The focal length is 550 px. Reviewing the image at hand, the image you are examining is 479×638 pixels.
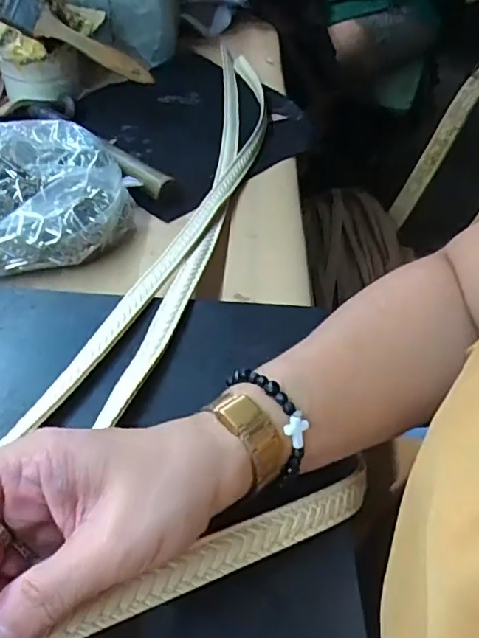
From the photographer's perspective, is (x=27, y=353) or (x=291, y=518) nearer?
(x=291, y=518)

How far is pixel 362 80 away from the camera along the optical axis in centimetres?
114.6

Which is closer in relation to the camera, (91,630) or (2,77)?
(91,630)

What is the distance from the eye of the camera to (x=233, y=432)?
0.24 m

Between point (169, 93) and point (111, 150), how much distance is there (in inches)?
6.94

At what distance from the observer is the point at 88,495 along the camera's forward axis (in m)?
0.21

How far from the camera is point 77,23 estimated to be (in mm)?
559

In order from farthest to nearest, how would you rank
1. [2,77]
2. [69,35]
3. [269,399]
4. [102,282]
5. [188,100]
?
[188,100]
[2,77]
[69,35]
[102,282]
[269,399]

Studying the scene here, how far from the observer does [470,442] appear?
0.22 meters

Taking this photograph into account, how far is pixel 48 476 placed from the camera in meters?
0.21

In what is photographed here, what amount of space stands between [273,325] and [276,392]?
0.414 feet

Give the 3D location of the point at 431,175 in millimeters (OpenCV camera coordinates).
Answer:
(328, -248, 965)

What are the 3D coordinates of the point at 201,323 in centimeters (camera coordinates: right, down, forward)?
(-2.6, 0.3, 37.3)

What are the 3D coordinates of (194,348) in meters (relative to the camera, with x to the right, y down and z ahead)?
(-0.030, 0.019, 0.361)

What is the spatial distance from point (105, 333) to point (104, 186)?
0.15 metres

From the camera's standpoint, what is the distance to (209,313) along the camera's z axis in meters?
0.38

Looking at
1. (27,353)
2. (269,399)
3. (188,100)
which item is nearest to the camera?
(269,399)

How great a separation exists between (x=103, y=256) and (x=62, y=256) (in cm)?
3.9

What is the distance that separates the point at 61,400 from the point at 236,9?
684 millimetres

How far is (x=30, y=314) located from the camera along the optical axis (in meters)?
0.36

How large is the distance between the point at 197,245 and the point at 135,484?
9.86 inches

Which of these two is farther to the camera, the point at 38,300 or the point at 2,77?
the point at 2,77

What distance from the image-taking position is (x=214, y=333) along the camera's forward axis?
37.3 cm
